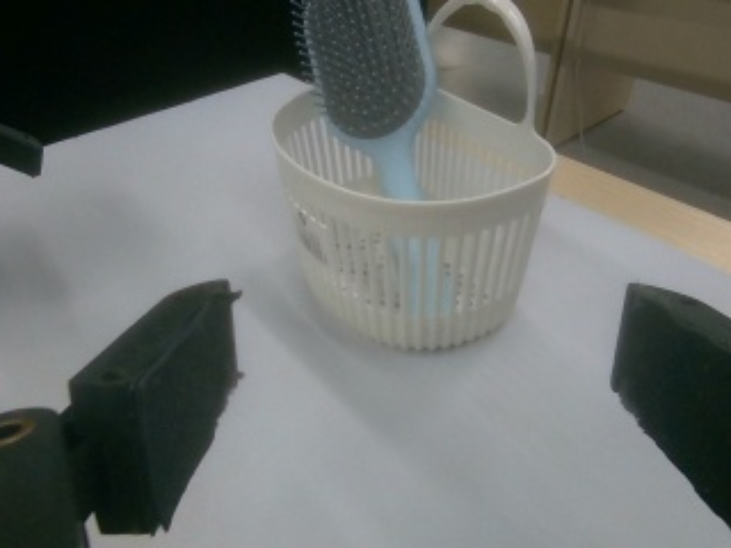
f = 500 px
Distance of the surface at (204, 254) from the lens?
35.6 cm.
What's the distance to the surface at (108, 92) from the camera position?
64.5 cm.
Which would the camera see as farther away: the surface at (483, 51) or the surface at (348, 158)?
The surface at (483, 51).
Distance from the surface at (108, 92) to the surface at (325, 55)?
50.4 cm.
I'd like the distance from the camera to the surface at (512, 151).
26.3 cm.
